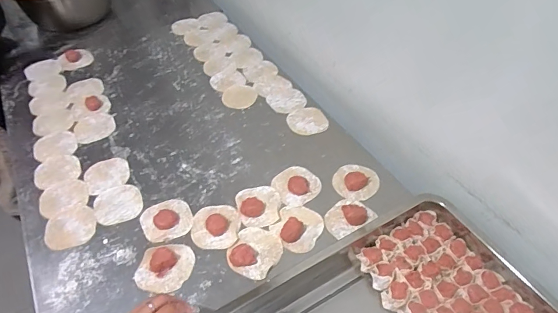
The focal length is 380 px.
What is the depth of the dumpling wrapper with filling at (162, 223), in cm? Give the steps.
Edge pixels: (142, 229), (192, 212)
True size ≈ 8.9 cm
Apparent size = √((192 - 142)² + (229 - 212)²) = 53 px
Depth = focal length × true size / apparent size = 380 × 8.9 / 53 = 63.8 cm
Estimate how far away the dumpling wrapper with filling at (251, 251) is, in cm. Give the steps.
Edge pixels: (268, 231), (240, 274)
True size ≈ 8.3 cm
Apparent size = √((268 - 240)² + (274 - 231)²) = 51 px
Depth = focal length × true size / apparent size = 380 × 8.3 / 51 = 61.8 cm
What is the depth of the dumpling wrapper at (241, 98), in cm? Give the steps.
Edge pixels: (221, 97), (257, 97)
True size ≈ 8.3 cm
Apparent size = 257 - 221 = 36 px
Depth = focal length × true size / apparent size = 380 × 8.3 / 36 = 87.6 cm
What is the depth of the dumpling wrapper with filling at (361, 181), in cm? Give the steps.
Edge pixels: (331, 182), (380, 182)
True size ≈ 8.8 cm
Apparent size = 380 - 331 = 49 px
Depth = focal length × true size / apparent size = 380 × 8.8 / 49 = 68.2 cm
